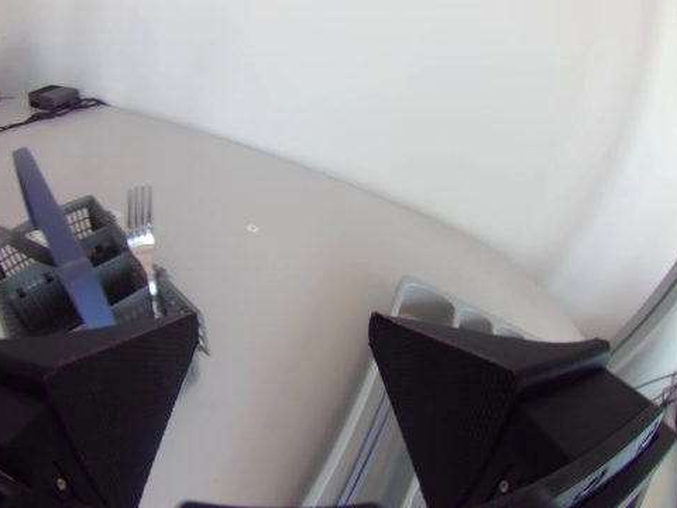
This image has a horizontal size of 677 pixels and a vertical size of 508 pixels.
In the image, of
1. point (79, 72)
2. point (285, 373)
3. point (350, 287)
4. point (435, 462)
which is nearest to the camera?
point (435, 462)

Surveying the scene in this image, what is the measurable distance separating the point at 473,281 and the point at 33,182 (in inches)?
24.65

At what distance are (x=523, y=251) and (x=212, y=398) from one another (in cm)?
70.6

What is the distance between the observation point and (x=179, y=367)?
83 millimetres

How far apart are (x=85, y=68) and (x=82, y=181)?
2.146ft

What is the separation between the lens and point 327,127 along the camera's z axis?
0.656 metres

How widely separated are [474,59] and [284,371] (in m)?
0.607

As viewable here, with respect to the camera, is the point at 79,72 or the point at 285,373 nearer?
the point at 285,373

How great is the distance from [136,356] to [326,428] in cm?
28.8

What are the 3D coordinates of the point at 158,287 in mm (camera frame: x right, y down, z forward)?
(-149, 30, 238)

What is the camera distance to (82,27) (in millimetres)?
602

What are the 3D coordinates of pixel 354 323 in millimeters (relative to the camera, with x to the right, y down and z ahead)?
(23, 91, 415)

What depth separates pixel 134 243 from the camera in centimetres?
22.6

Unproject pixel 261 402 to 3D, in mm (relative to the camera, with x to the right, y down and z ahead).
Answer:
(-74, 155, 300)

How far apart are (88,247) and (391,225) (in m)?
0.514

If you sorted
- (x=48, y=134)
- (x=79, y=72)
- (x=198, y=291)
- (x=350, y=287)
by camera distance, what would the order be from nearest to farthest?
1. (x=198, y=291)
2. (x=350, y=287)
3. (x=48, y=134)
4. (x=79, y=72)

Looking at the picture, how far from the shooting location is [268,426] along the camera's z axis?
0.282 m

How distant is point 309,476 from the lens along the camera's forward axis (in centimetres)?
25.4

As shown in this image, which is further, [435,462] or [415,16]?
[415,16]

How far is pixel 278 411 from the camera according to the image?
0.298 meters

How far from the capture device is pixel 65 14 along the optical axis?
1.881 feet

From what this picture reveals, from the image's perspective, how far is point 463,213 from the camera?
26.63 inches

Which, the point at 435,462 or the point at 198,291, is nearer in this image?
the point at 435,462
